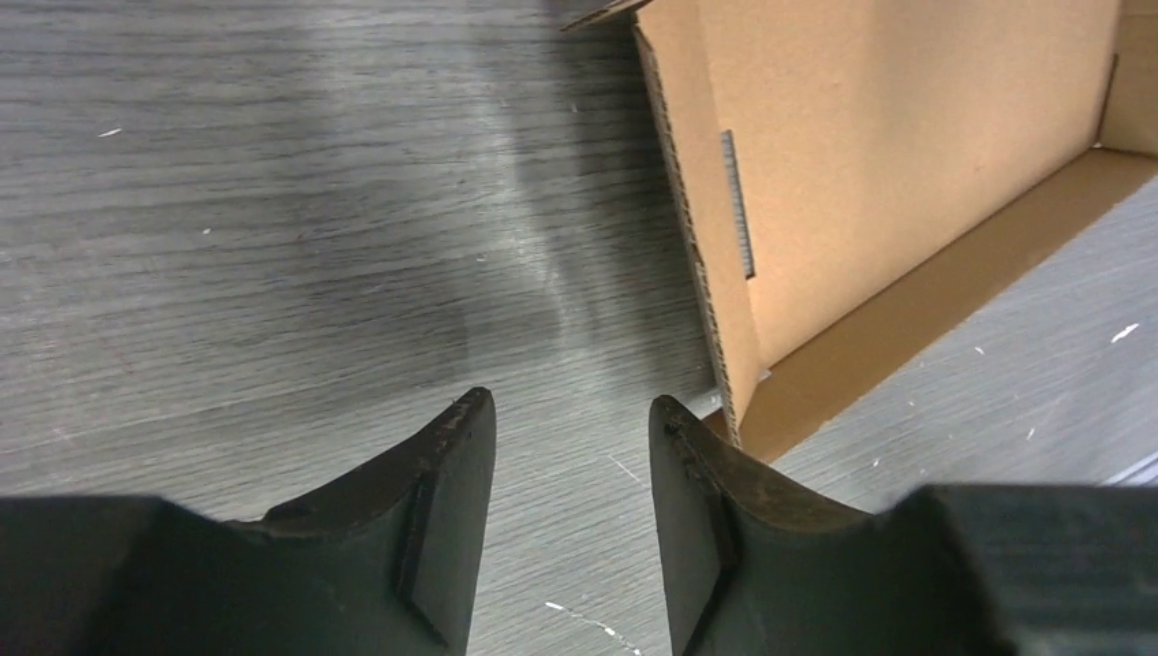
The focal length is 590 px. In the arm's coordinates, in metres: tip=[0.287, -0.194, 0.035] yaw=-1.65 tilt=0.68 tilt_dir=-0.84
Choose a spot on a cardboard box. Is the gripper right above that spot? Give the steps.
Cardboard box: pixel (903, 137)
Going straight down, the gripper lands at: (532, 368)
Offset right in the picture ≈ 0.139 m
Offset up in the picture ≈ 0.058 m
Picture right, in the arm's axes = (cos(yaw), sin(yaw)) = (cos(-1.65), sin(-1.65)) = (-0.079, -0.997)
Picture up, in the arm's axes = (-sin(yaw), cos(yaw)) = (0.997, -0.079)
Move = offset right · picture right + offset up · picture up = 0.139 · (-0.079, -0.997) + 0.058 · (0.997, -0.079) = (0.047, -0.143) m
Target = tip + move = (0.287, -0.194) + (0.047, -0.143) = (0.334, -0.337) m
Distance to move = √(0.047² + (-0.143)²) = 0.151 m
Lined up (within 0.02 m)? 0.151 ≥ 0.02, so no
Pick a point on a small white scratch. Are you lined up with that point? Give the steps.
Small white scratch: pixel (576, 615)
Going straight down, the gripper lands at: (532, 368)
Offset right in the picture ≈ 0.018 m
Offset up in the picture ≈ -0.111 m
Picture right, in the arm's axes = (cos(yaw), sin(yaw)) = (cos(-1.65), sin(-1.65)) = (-0.079, -0.997)
Picture up, in the arm's axes = (-sin(yaw), cos(yaw)) = (0.997, -0.079)
Move = offset right · picture right + offset up · picture up = 0.018 · (-0.079, -0.997) + (-0.111) · (0.997, -0.079) = (-0.112, -0.009) m
Target = tip + move = (0.287, -0.194) + (-0.112, -0.009) = (0.175, -0.203) m
Distance to move = √((-0.112)² + (-0.009)²) = 0.112 m
Lined up (within 0.02 m)? 0.112 ≥ 0.02, so no
